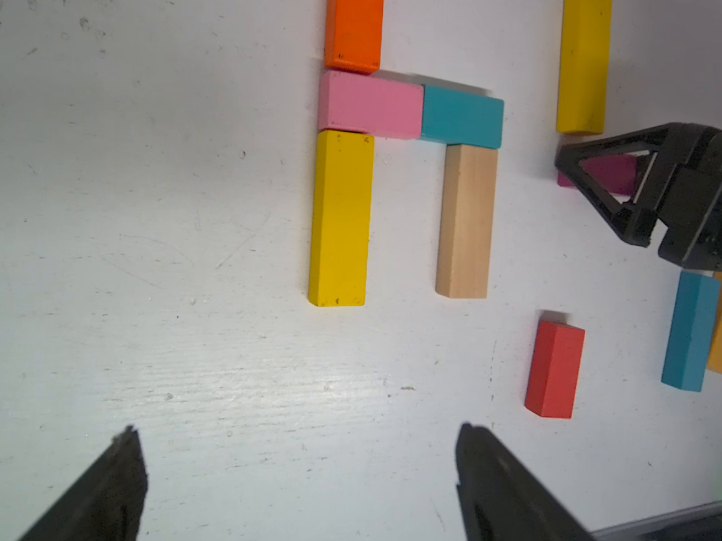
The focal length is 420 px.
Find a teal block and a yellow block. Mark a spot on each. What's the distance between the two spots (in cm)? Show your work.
Teal block: at (462, 119), depth ≈ 25.0 cm
Yellow block: at (345, 150), depth ≈ 22.5 cm
Gap in the image plane ≈ 7.5 cm
Depth gap = 25.0 − 22.5 = 2.5 cm
Total distance = √(gap in the image plane² + depth gap²) = √(7.5² + 2.5²) = 7.9 cm
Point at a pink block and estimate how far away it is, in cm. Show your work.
Location: (375, 106)
Opposite edges: (319, 99), (422, 111)
Apparent size = √((422 − 319)² + (111 − 99)²) = 104 px
Actual size ≈ 6.0 cm
Distance from the camera = focal length × actual size ÷ apparent size = 420 × 6.0 ÷ 104 = 24.2 cm
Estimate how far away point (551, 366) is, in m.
0.287
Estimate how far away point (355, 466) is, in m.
0.254
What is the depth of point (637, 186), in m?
0.264
